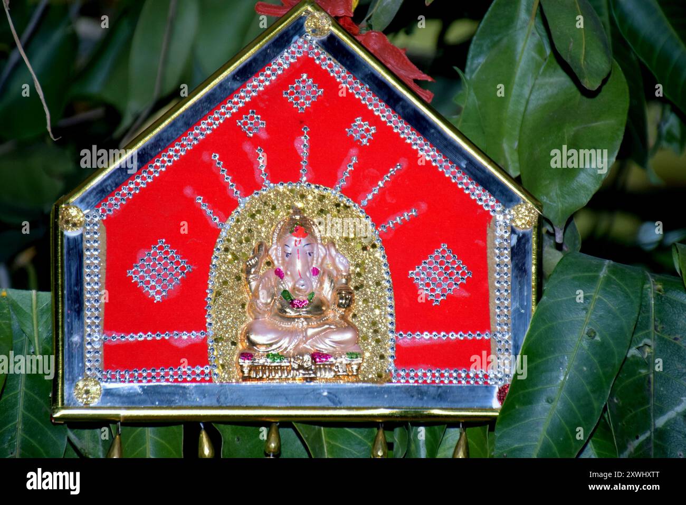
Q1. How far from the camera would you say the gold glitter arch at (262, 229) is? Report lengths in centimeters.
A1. 52.3 cm

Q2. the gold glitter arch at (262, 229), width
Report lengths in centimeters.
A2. 8.3 cm

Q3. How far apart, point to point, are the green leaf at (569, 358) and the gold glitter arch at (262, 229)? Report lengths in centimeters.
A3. 14.9 cm

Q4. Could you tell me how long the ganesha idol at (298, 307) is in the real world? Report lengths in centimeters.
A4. 7.6 cm

